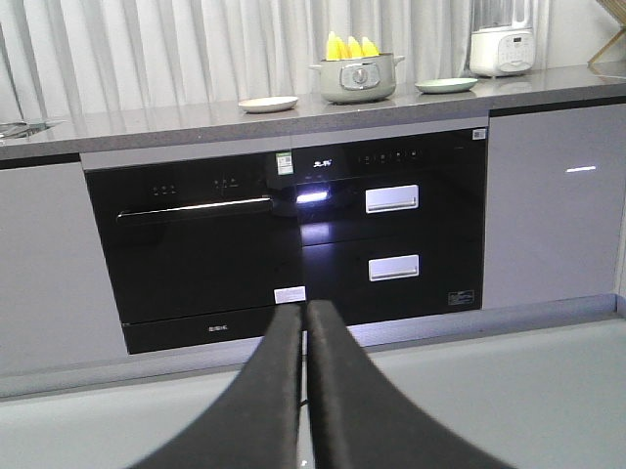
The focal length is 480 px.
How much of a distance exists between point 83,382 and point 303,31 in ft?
4.844

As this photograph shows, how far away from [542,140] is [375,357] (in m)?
0.859

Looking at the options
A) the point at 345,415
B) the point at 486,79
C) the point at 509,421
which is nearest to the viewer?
the point at 345,415

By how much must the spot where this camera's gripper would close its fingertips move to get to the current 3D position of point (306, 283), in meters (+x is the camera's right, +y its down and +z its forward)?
(0.017, 0.188, 1.441)

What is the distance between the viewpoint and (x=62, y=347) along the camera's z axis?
1.546 metres

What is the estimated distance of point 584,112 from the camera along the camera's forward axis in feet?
4.729

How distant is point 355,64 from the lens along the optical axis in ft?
4.724

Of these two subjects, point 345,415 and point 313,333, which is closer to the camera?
point 345,415

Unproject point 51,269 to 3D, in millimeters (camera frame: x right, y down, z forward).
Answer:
(-737, 156, 1448)

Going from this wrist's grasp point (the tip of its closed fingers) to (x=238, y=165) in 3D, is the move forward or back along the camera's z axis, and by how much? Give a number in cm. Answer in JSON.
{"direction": "forward", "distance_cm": 128.6}

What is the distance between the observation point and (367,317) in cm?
163.3

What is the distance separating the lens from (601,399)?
4.458ft

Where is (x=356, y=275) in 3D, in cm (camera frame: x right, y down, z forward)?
(17.8, 19.1, 157.1)

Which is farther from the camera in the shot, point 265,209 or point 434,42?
point 434,42

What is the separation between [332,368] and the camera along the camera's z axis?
86 mm

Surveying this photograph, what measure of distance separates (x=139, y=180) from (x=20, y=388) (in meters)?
0.818

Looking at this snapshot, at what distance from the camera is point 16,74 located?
1.853 m

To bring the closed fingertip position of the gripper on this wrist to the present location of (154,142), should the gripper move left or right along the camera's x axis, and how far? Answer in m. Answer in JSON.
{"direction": "left", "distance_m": 0.409}

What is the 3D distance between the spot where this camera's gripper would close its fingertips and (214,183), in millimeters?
1327

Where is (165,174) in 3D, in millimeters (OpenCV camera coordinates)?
(-387, -120, 1393)

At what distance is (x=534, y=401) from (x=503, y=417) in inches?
4.72

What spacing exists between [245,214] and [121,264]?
1.311 ft

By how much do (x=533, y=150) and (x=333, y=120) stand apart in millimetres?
620

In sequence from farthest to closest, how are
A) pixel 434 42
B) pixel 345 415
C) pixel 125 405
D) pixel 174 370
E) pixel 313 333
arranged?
pixel 434 42
pixel 174 370
pixel 125 405
pixel 313 333
pixel 345 415

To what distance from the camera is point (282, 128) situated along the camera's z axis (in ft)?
4.500

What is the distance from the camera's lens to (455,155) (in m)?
1.459
